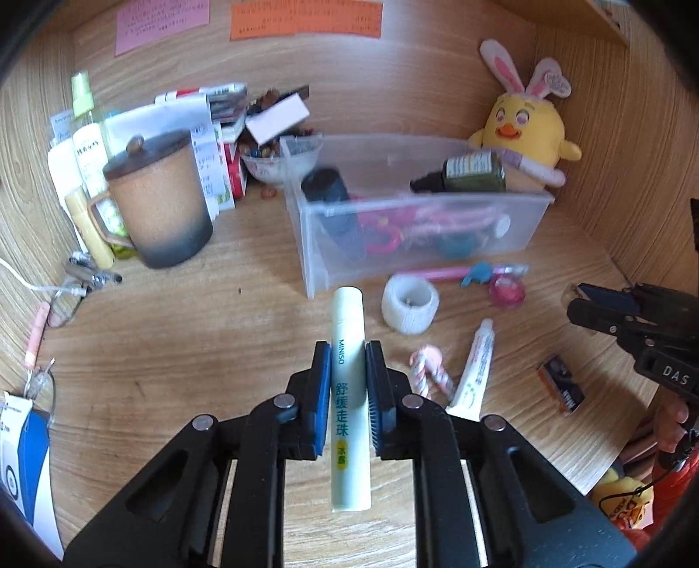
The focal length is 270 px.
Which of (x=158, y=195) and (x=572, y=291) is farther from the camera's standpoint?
(x=158, y=195)

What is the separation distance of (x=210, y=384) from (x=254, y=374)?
3.2 centimetres

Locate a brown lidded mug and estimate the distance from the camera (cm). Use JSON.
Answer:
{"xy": [159, 196], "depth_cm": 17.1}

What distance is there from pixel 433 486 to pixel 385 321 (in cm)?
15.0

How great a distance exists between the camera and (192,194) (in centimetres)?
20.1

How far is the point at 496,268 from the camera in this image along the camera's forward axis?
22.4 cm

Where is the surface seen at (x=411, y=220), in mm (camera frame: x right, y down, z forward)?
(44, -44, 184)

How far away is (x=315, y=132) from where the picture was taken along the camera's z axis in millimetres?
320

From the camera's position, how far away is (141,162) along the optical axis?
0.473 ft

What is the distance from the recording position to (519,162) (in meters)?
0.298

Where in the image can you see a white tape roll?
[410,306]

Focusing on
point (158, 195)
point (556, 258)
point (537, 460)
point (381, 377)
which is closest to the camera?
point (537, 460)

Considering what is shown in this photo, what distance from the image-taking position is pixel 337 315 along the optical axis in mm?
128

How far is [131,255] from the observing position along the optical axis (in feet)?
0.745

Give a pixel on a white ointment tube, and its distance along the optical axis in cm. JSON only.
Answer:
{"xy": [476, 367], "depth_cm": 15.1}

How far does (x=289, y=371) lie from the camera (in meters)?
0.162

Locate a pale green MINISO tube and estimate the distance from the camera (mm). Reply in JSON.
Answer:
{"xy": [348, 393], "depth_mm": 100}

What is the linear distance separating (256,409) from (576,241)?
1.469 feet

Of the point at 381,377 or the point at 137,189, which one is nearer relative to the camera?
the point at 381,377

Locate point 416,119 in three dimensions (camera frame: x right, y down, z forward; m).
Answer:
(0.112, -0.271, 0.377)

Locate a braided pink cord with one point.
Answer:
(430, 371)

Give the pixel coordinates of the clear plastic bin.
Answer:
(531, 218)

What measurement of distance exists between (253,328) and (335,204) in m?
0.104
